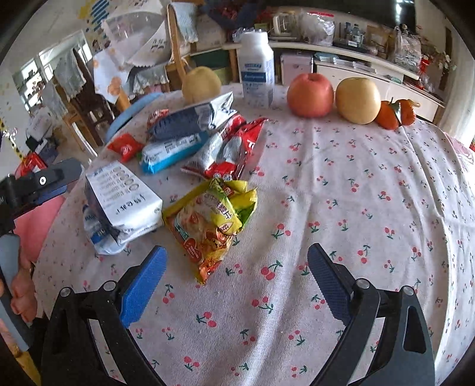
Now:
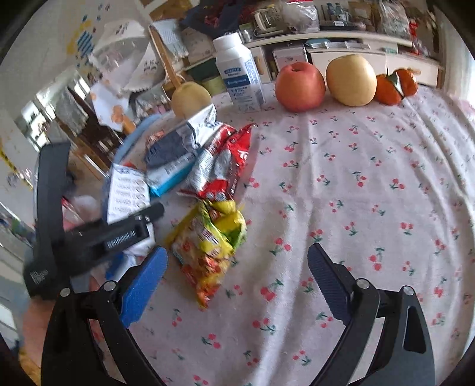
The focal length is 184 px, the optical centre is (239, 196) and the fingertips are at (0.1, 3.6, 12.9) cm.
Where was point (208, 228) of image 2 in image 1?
[223, 202]
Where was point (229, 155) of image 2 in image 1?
[240, 142]
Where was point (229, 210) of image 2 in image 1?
[243, 189]
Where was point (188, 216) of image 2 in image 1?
[195, 192]
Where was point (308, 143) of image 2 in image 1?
[311, 146]
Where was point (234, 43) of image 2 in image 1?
[261, 41]
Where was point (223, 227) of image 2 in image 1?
[236, 204]
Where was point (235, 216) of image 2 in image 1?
[251, 195]
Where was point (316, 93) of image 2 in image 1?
[325, 104]
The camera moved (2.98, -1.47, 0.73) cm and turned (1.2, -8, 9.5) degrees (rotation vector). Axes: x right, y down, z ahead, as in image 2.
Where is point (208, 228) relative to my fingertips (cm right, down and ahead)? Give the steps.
Match in image 1: (223, 202)
Lens distortion: small
Corrected for the turn = (223, 202) rotated by (-1.2, 8, -9.5) degrees = (250, 206)
Parallax in x = 250 - 208 = 42 px
Pixels from centre = 250 - 239 = 11 px
Depth = (focal length * move right - pixels from centre * move ahead) / parallax = (184 * 2.98 - 11 * 0.73) / 42 = (548.32 - 8.03) / 42 = 540.29 / 42 = 12.9 cm
Right of the camera = (x - centre x) * depth / focal length = (208 - 239) * 12.9 / 184 = -2.2 cm
Down from the camera = (y - centre y) * depth / focal length = (228 - 196) * 12.9 / 184 = 2.2 cm
Offset = (right, down, depth) - fingertips = (-2.2, 2.2, 12.9) - (0.1, 3.6, 12.9) = (-2.3, -1.4, 0.0) cm
If I closed now, would that point be between the fingertips? maybe
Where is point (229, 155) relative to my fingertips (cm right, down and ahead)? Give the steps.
Match in image 1: (240, 142)
Lens distortion: small
Corrected for the turn = (240, 142) rotated by (-1.2, 8, -9.5) degrees = (257, 144)
Parallax in x = 257 - 229 = 28 px
Pixels from centre = 257 - 239 = 18 px
Depth = (focal length * move right - pixels from centre * move ahead) / parallax = (184 * 2.98 - 18 * 0.73) / 28 = (548.32 - 13.14) / 28 = 535.18 / 28 = 19.1 cm
Right of the camera = (x - centre x) * depth / focal length = (229 - 239) * 19.1 / 184 = -1.0 cm
Down from the camera = (y - centre y) * depth / focal length = (155 - 196) * 19.1 / 184 = -4.3 cm
Offset = (right, down, depth) - fingertips = (-1.0, -4.3, 19.1) - (0.1, 3.6, 12.9) = (-1.1, -7.9, 6.2) cm
If I closed now, would that point be between the fingertips? no
